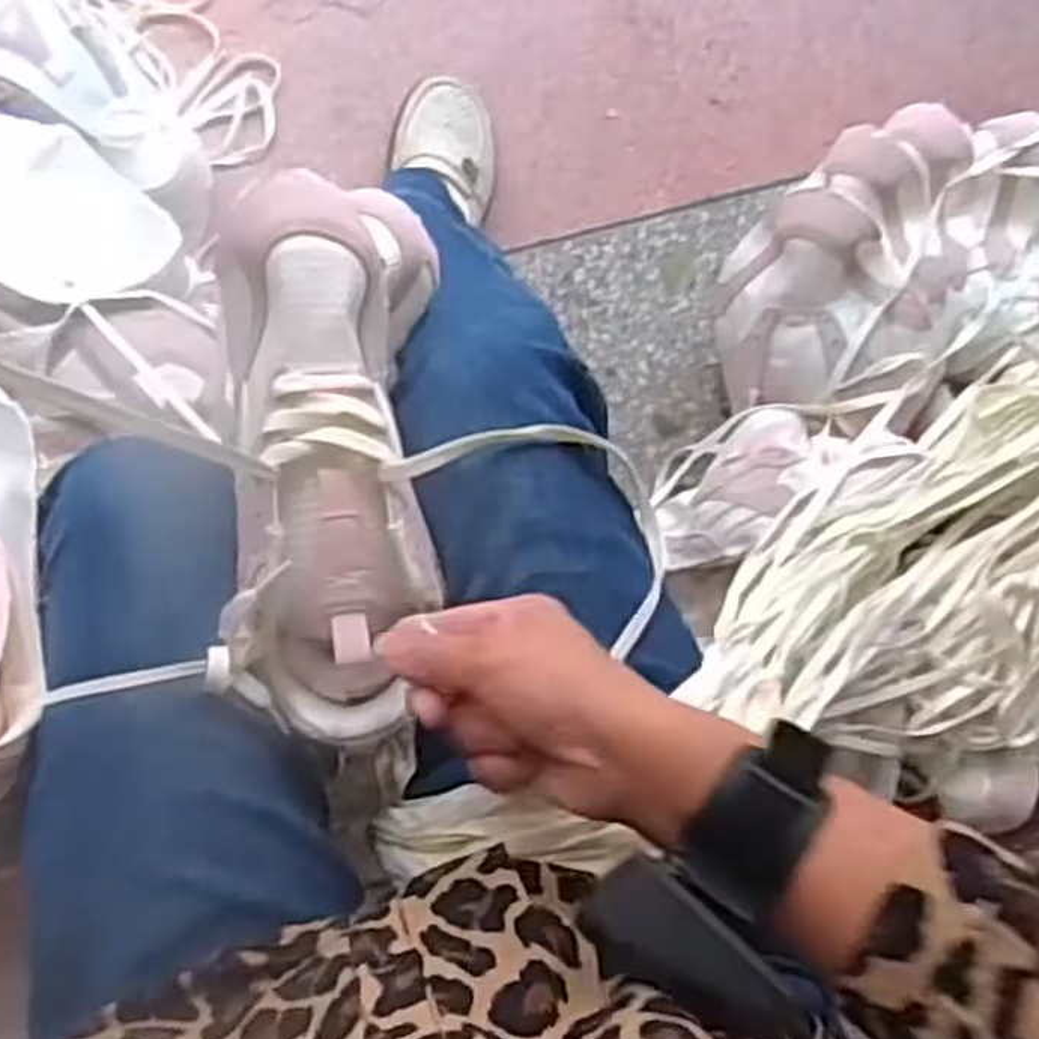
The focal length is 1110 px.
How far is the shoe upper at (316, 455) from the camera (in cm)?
51.0
